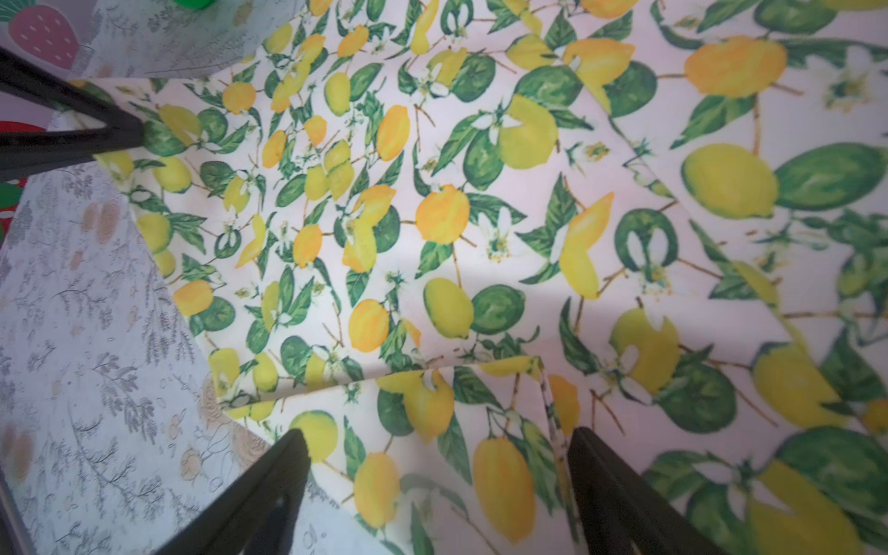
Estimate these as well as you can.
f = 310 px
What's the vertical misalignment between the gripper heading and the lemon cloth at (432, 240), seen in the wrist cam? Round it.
Up: 4 cm
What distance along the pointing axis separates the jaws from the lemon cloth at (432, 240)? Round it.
About 6 cm
